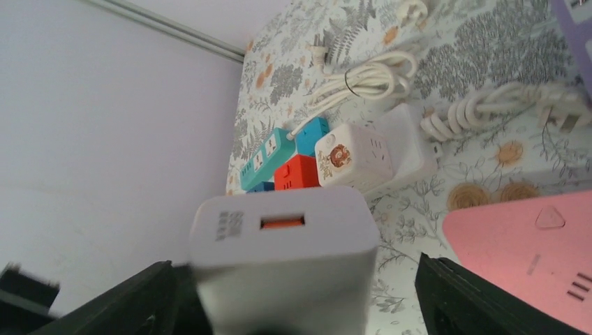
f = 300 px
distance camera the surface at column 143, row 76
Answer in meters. 0.734
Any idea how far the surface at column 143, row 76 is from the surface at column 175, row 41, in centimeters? 13.4
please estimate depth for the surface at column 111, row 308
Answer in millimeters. 70
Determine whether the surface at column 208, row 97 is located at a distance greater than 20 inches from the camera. yes
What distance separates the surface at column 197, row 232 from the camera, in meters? 0.083
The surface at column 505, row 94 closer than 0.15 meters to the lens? no
